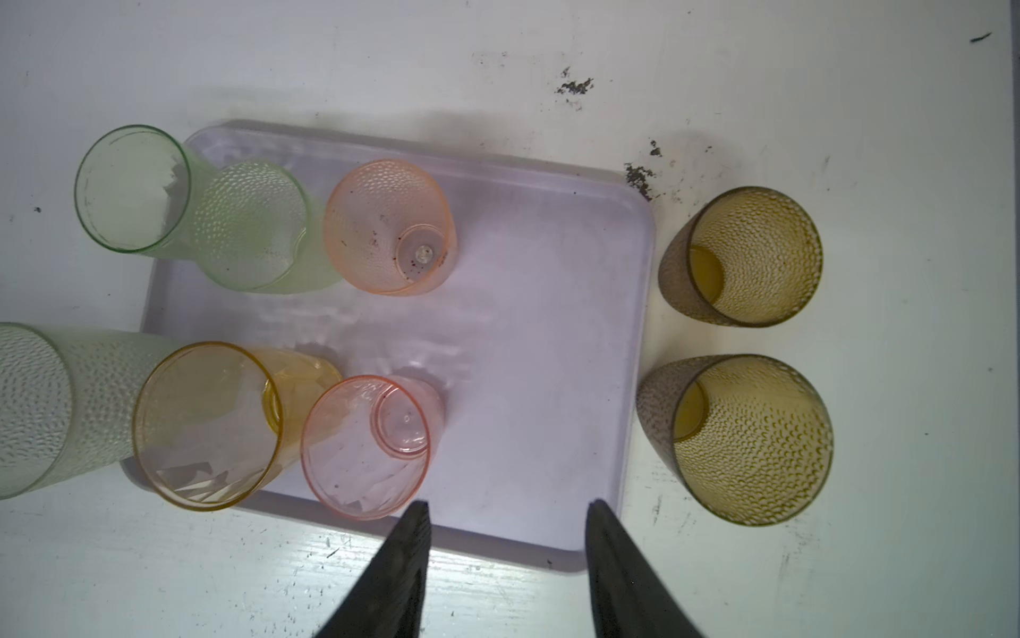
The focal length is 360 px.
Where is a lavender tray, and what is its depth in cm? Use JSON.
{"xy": [525, 331], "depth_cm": 27.5}
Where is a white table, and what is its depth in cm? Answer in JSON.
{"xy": [912, 165], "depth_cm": 27.2}
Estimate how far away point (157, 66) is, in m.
0.31
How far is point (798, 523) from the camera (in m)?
0.26
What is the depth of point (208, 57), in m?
0.30
